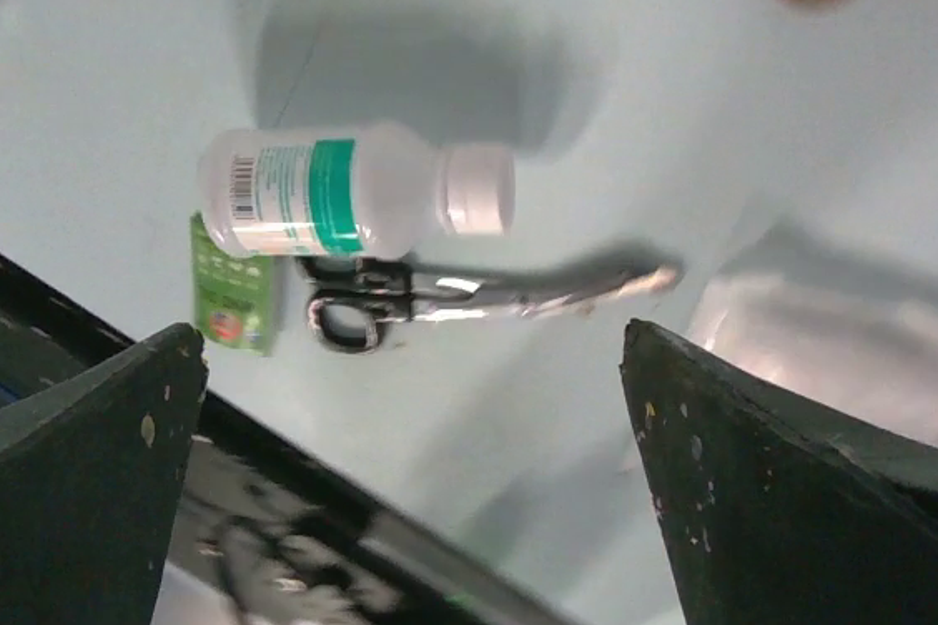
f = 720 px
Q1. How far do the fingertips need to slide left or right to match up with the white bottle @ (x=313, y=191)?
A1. 3.1 cm to the left.

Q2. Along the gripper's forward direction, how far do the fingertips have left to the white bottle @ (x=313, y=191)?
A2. 7.4 cm.

